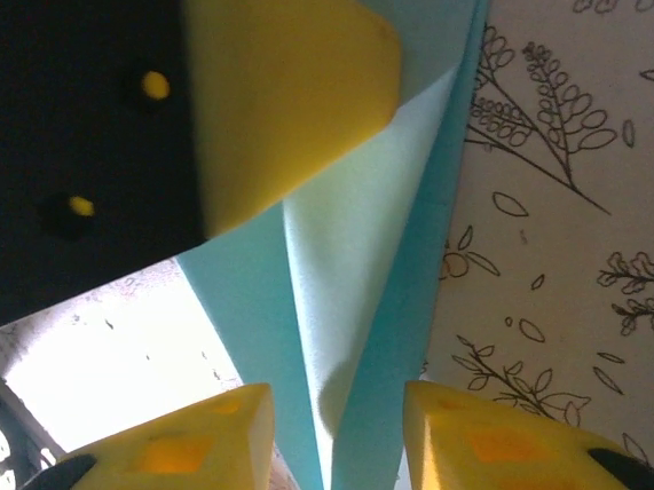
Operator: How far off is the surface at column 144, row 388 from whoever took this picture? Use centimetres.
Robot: approx. 17.8 centimetres
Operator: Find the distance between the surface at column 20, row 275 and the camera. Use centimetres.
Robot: approx. 5.3 centimetres
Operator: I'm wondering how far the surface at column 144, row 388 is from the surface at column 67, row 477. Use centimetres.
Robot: approx. 12.7 centimetres
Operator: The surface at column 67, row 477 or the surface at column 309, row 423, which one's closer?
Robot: the surface at column 67, row 477
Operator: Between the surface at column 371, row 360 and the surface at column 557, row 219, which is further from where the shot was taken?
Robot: the surface at column 371, row 360
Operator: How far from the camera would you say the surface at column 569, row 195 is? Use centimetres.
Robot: approx. 7.0 centimetres
